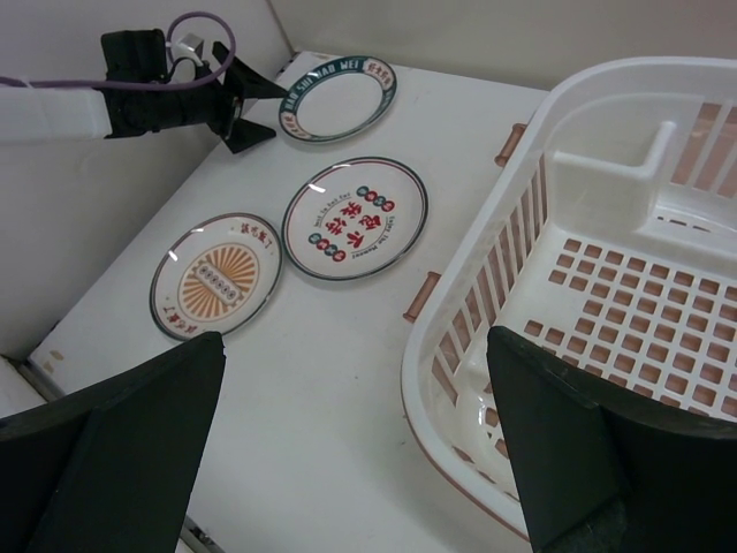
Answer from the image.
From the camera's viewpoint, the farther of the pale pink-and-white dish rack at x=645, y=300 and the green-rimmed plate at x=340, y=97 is the green-rimmed plate.
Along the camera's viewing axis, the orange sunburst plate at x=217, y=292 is 61.0 cm out.
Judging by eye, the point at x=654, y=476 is 6.1 cm from the camera.
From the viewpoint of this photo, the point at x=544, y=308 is 47.0 cm away.
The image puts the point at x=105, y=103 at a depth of 51.6 cm.
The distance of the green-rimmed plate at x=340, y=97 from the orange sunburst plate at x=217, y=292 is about 38.3 cm.
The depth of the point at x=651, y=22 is 50.7 cm.
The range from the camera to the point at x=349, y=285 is 56.3 cm.
